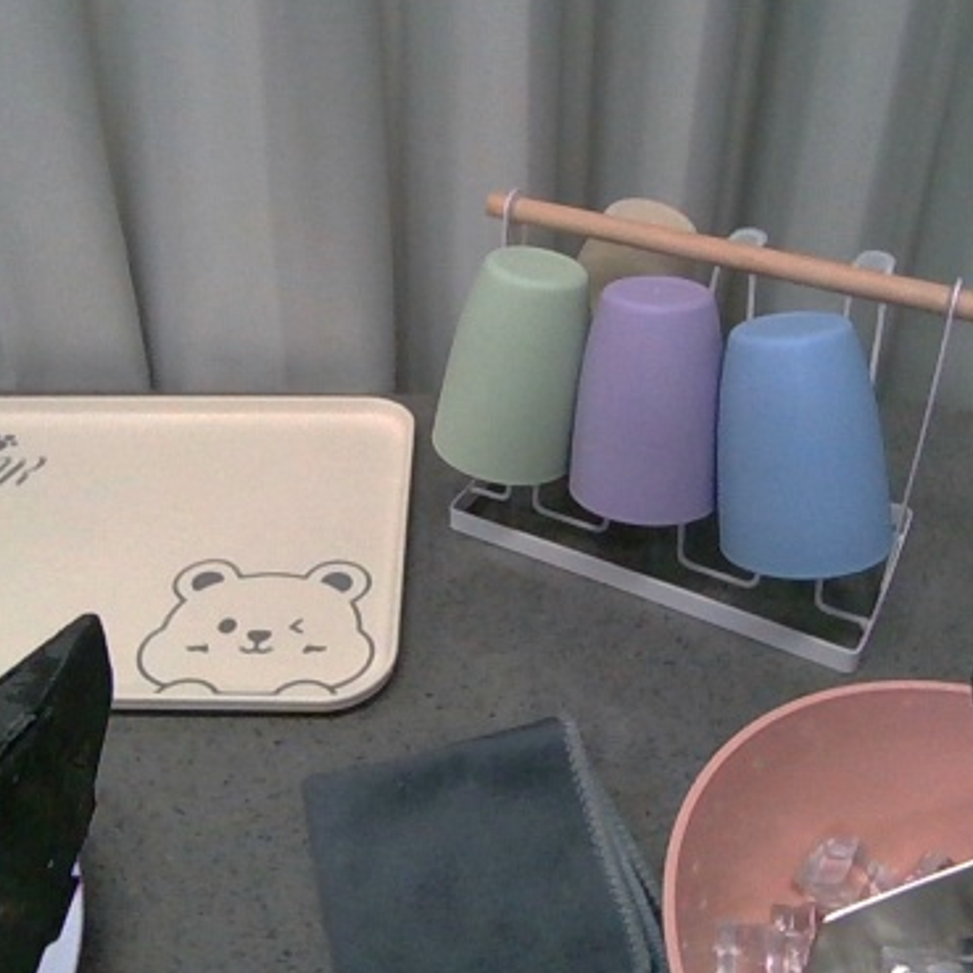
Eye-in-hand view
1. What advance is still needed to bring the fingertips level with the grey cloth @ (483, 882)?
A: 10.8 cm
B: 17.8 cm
B: 17.8 cm
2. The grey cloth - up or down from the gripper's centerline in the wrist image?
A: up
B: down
B: down
